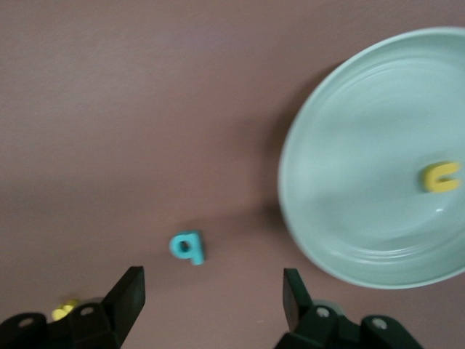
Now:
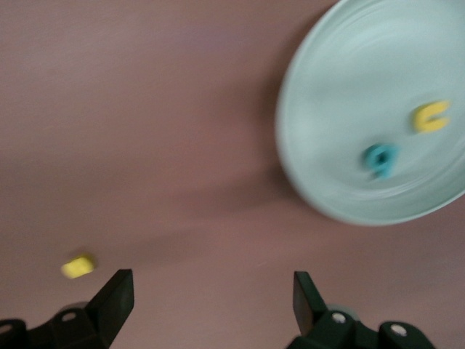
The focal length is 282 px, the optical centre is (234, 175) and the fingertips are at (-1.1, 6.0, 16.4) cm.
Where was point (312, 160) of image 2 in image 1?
[309, 204]
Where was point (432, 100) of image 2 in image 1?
[443, 161]
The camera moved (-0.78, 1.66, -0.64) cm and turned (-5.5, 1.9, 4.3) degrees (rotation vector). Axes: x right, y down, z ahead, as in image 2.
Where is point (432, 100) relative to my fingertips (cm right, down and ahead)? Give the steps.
Match in image 1: (443, 161)
Lens distortion: small
Corrected for the turn = (443, 161) rotated by (5.5, -1.9, -4.3) degrees = (429, 119)
Shift in y = 119 − 100 = 19 px
Pixels from centre = 119 − 175 = -56 px
Depth = (focal length × move down − pixels from centre × move ahead) / shift = (282 × 1.66 − (-56) × (-0.64)) / 19 = (468.12 − 35.84) / 19 = 432.28 / 19 = 22.8 cm
Right of the camera ≈ 16.3 cm
Down from the camera ≈ -6.1 cm
Offset = (right, down, depth) − fingertips = (16.3, -6.1, 22.8) − (-1.1, 6.0, 16.4) = (17.4, -12.1, 6.4) cm
Is that point where the fingertips would close? no
